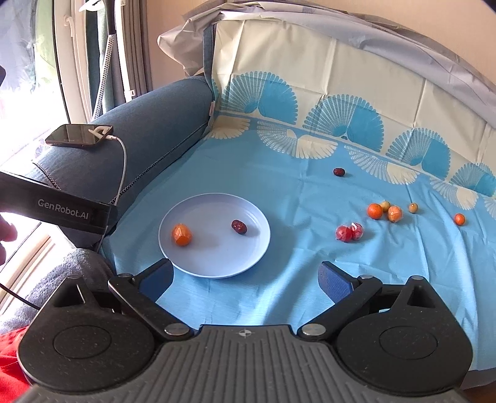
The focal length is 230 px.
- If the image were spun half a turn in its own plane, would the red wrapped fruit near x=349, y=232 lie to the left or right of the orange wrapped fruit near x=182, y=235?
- Left
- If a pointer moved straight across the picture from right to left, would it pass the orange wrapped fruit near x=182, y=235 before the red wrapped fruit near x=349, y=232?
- No
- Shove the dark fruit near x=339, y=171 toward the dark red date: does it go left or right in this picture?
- Left
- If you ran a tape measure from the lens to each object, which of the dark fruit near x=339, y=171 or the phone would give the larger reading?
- The dark fruit
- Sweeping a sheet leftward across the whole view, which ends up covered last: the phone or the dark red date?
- The phone
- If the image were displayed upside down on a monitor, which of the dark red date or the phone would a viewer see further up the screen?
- The dark red date
